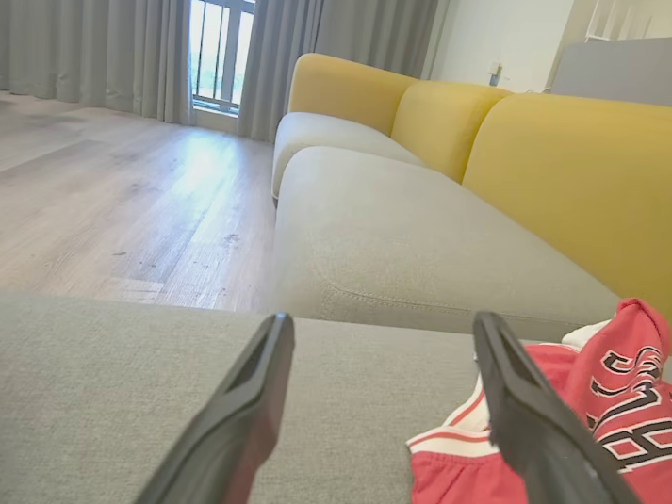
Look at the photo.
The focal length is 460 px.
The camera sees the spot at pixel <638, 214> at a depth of eighty centimetres.
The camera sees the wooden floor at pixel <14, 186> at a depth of one hundred sixty-five centimetres.
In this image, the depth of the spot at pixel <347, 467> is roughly twenty-three centimetres.
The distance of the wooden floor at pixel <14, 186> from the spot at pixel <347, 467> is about one hundred eighty-two centimetres.
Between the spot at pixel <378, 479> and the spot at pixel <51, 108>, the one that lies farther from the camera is the spot at pixel <51, 108>.
